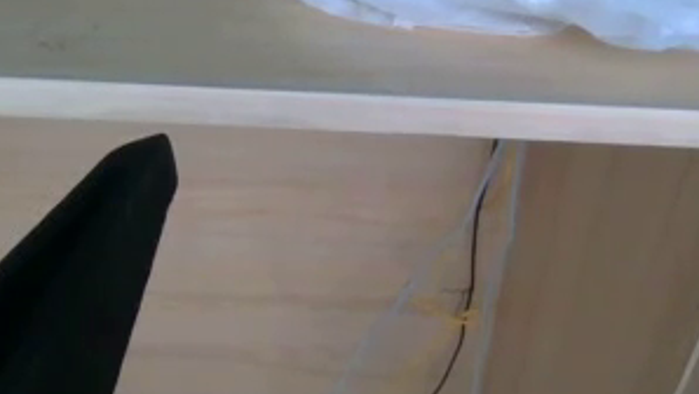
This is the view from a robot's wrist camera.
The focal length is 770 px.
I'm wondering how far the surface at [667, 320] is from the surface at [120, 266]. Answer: Roughly 43 centimeters in a straight line.
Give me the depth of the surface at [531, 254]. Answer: I'd say 81 centimeters.
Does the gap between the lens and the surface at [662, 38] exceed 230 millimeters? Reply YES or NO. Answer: YES
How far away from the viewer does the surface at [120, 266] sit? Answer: Close to 11 centimeters.
